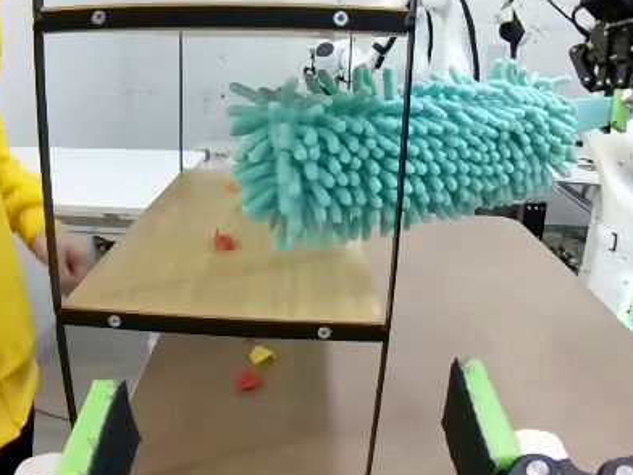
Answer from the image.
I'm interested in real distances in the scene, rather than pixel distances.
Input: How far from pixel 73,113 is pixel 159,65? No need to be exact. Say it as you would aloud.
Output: one hundred one centimetres
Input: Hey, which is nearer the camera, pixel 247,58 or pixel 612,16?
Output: pixel 612,16
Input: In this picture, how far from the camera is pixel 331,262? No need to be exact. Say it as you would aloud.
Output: forty-three centimetres
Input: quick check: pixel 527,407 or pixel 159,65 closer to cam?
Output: pixel 527,407
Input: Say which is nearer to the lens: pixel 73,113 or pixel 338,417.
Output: pixel 338,417
